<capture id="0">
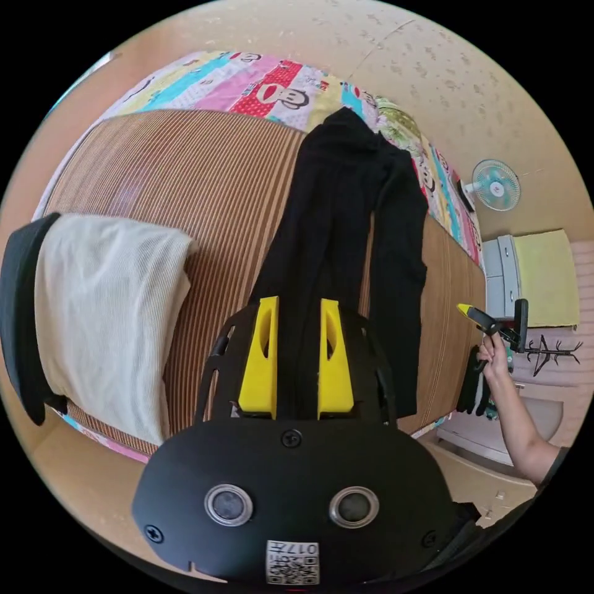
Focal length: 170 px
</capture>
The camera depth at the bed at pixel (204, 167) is 0.209 meters.
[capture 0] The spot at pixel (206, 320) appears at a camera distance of 0.217 meters.
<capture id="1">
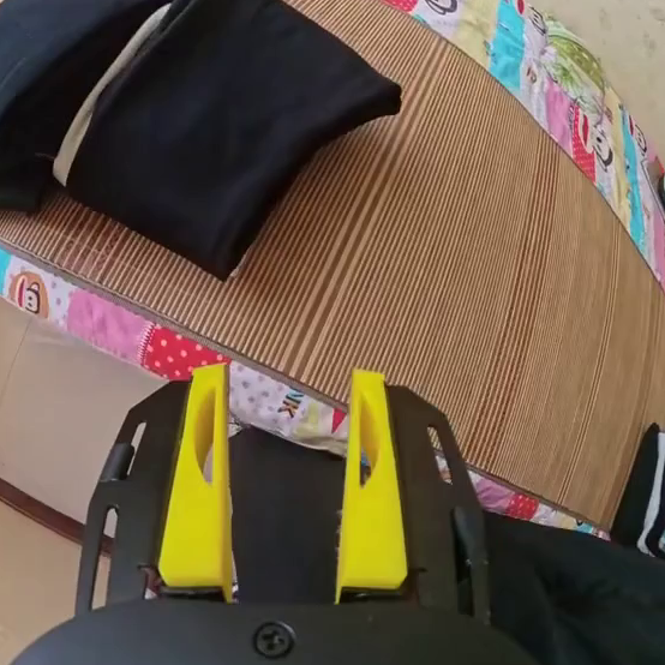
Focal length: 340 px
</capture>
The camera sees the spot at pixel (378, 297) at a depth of 0.384 meters.
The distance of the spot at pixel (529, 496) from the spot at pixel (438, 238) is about 0.426 meters.
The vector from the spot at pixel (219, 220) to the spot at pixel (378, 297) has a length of 0.198 meters.
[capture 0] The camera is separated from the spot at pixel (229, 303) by 0.230 meters.
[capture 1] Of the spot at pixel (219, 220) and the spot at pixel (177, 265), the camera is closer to the spot at pixel (219, 220).
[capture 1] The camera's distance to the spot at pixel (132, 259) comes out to 0.301 meters.
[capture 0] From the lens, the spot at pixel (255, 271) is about 0.238 meters away.
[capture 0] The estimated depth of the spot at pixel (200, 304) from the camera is 0.215 meters.
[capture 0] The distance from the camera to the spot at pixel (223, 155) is 0.220 meters.
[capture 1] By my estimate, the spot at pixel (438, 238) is 0.423 meters from the camera.
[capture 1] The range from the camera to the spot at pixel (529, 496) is 0.461 meters.
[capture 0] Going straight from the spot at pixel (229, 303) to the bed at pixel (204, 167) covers 0.236 meters.
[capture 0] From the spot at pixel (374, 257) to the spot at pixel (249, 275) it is 0.238 meters.
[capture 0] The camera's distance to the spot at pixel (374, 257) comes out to 0.320 meters.
